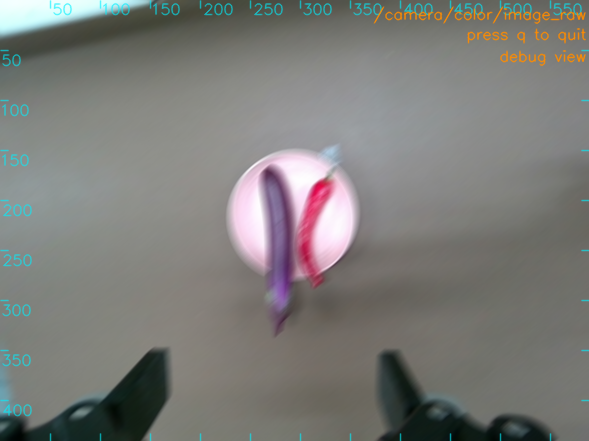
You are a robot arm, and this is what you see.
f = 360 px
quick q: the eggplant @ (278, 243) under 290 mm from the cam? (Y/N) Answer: N
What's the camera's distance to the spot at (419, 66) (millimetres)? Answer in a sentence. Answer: The spot at (419, 66) sits about 524 mm away.
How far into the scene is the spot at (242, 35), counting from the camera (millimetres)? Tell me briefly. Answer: Looks like 554 mm.
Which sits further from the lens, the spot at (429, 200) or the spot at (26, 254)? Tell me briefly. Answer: the spot at (26, 254)
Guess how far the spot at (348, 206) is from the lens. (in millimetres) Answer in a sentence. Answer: Its depth is about 544 mm.
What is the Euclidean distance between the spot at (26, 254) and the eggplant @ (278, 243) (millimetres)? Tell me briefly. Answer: 490 mm
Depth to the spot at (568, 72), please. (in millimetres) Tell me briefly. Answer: About 497 mm from the camera.
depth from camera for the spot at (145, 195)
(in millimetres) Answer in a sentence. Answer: I'd estimate 606 mm.
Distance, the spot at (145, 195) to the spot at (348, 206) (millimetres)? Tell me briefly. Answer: Best guess: 342 mm.
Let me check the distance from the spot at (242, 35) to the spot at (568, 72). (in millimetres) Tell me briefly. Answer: approx 477 mm
